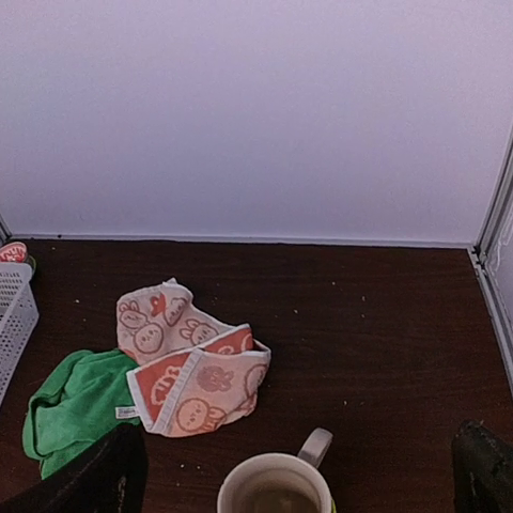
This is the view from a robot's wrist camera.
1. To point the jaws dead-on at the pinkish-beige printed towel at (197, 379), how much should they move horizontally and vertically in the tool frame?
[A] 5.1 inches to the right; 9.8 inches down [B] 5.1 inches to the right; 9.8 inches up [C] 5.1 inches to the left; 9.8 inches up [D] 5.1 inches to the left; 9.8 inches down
D
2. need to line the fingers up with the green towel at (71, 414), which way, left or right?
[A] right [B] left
B
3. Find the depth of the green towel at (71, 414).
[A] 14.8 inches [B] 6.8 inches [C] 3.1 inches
A
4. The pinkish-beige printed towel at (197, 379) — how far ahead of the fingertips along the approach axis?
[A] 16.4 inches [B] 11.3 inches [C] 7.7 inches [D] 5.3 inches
B
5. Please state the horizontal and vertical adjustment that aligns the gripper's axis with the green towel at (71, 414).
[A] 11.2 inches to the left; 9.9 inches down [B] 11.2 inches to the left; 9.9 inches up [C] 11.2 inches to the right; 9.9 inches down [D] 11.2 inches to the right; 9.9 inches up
A
